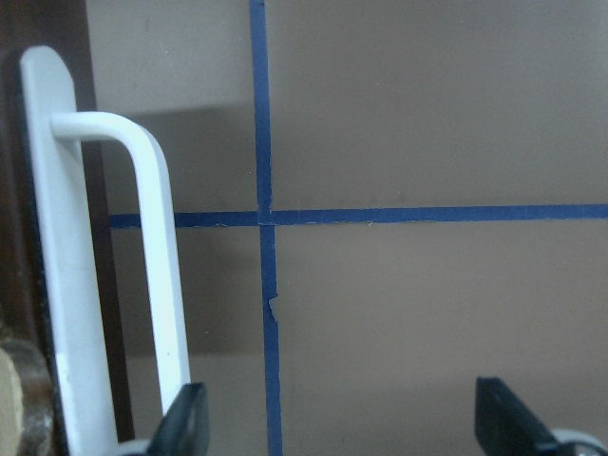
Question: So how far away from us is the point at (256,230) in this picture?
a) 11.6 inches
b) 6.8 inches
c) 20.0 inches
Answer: a) 11.6 inches

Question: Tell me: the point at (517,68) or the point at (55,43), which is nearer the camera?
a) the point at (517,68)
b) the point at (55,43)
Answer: b) the point at (55,43)

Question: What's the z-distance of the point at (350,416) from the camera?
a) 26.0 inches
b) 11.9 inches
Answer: b) 11.9 inches

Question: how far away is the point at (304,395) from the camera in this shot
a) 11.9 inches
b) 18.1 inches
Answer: a) 11.9 inches

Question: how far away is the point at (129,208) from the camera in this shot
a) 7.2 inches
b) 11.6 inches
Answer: b) 11.6 inches

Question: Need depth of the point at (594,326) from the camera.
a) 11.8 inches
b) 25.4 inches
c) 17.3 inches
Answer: a) 11.8 inches

